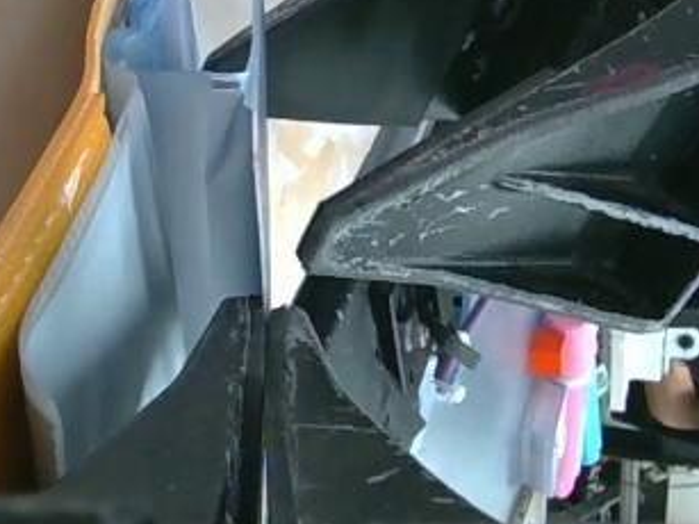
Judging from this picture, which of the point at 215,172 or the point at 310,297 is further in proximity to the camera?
the point at 310,297

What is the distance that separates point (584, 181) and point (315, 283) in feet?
0.522

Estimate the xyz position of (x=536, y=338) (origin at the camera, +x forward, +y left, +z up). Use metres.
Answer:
(0.816, -0.148, -0.060)

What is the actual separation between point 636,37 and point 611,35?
0.039 m

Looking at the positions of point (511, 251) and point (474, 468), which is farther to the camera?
point (474, 468)

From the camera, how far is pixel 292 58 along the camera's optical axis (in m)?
0.199

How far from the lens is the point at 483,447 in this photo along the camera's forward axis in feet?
2.140

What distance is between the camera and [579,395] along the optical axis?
0.885 meters

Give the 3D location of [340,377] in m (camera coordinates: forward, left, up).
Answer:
(0.351, 0.004, -0.040)

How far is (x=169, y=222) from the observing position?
0.132m

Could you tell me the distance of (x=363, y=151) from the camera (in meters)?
0.360

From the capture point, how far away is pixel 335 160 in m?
0.330

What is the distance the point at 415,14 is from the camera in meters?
0.208

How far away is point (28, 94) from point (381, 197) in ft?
0.211

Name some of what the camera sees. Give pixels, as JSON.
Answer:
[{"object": "grey card", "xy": [260, 156]}]

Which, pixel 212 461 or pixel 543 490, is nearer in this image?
pixel 212 461

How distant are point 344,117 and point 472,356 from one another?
210 millimetres

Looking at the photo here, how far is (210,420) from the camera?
0.096 metres
